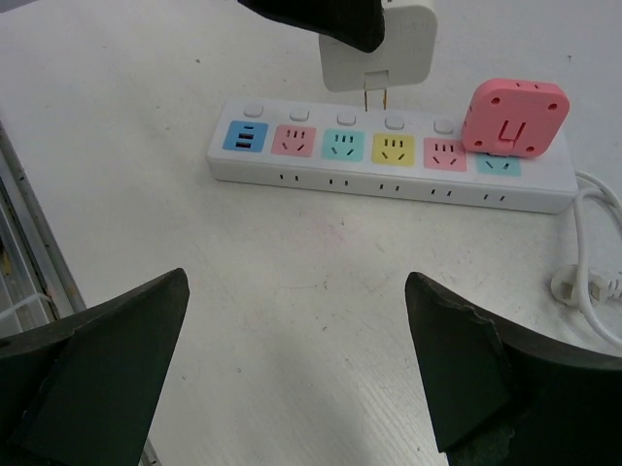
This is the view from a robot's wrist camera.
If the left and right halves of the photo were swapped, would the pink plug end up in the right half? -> no
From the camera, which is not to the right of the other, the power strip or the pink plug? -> the power strip
